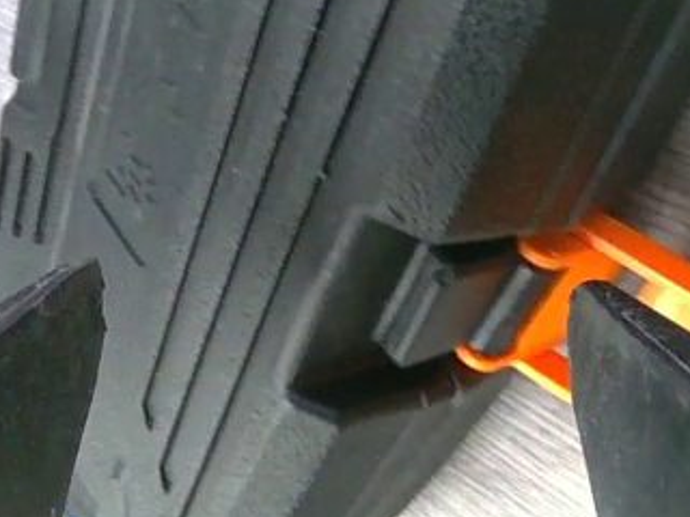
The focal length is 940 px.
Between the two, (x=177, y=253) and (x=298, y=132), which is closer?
(x=298, y=132)

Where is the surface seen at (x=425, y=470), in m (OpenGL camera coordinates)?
(0.018, -0.048, -0.216)

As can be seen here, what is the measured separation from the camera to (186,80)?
174mm

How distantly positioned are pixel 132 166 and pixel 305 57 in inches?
2.55

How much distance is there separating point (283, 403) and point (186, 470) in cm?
4.4

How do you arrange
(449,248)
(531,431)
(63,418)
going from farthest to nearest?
(531,431), (449,248), (63,418)

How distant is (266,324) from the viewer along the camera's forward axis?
0.556ft

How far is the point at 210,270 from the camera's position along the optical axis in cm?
18.1

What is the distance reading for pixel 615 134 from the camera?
148 mm

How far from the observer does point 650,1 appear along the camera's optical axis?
13.0 centimetres

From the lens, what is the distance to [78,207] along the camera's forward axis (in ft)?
0.728

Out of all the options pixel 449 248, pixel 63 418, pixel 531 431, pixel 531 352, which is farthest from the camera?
pixel 531 431

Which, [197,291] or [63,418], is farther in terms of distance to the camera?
[197,291]

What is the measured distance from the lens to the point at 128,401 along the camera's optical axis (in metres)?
0.219

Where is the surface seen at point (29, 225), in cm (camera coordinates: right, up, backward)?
(-8.3, 0.9, -24.6)

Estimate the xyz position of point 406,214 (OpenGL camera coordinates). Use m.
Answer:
(0.009, 0.007, -0.142)

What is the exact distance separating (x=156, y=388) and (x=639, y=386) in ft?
0.399

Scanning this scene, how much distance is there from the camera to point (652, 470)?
0.109 meters

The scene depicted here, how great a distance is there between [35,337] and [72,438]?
0.93 inches

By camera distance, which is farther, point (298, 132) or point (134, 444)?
point (134, 444)

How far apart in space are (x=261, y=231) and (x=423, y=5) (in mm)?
55

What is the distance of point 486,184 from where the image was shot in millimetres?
138
